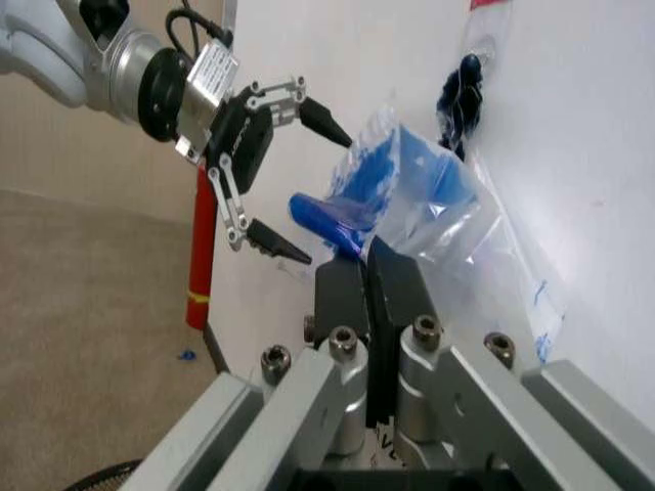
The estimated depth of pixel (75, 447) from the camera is 67.5 cm.
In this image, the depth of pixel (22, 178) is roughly 175.7 cm.
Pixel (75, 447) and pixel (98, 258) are 88.7 cm apart.
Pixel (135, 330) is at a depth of 105.1 cm.
